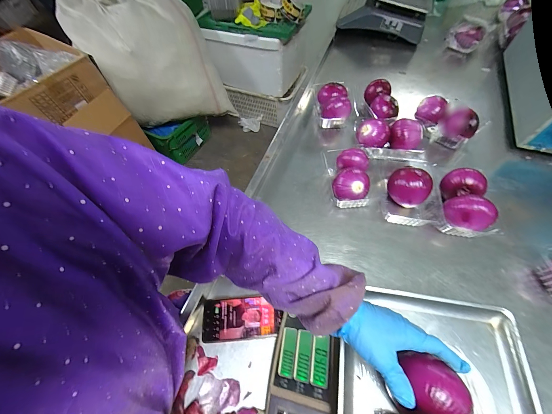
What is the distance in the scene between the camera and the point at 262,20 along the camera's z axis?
1.269 metres

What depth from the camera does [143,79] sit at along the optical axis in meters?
1.219

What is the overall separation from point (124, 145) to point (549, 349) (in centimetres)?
74.5

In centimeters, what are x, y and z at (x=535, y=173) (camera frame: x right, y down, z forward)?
(70.2, -9.0, 63.3)

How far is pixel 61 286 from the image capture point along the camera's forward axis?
6.17 inches

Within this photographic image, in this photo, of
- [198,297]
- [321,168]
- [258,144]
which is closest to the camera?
[198,297]

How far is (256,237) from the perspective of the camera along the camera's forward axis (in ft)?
0.923

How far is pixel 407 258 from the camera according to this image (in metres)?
0.520

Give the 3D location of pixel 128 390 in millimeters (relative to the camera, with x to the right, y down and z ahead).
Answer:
(-134, 166, 211)

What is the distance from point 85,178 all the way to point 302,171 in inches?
21.01

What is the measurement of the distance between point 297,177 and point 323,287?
1.332ft

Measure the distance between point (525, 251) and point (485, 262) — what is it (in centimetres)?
9.7

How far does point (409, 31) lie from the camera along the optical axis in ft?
2.979

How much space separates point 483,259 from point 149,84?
1.547 m

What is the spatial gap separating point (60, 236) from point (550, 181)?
3.244ft

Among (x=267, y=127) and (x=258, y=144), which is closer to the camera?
(x=258, y=144)

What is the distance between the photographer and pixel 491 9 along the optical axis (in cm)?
105.7

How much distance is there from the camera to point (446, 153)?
0.679 metres

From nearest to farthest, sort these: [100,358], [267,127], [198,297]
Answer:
[100,358] → [198,297] → [267,127]

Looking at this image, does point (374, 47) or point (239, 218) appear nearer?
point (239, 218)

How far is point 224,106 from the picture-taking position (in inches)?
58.71

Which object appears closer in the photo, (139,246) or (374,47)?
(139,246)

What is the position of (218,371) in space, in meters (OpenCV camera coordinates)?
(-0.105, 0.300, 0.428)
